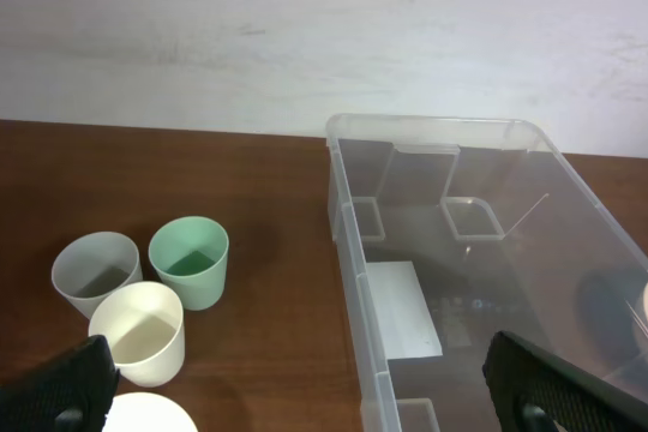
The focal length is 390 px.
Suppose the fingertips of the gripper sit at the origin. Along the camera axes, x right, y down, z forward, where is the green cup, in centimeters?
(-12.4, -0.6, 33.1)

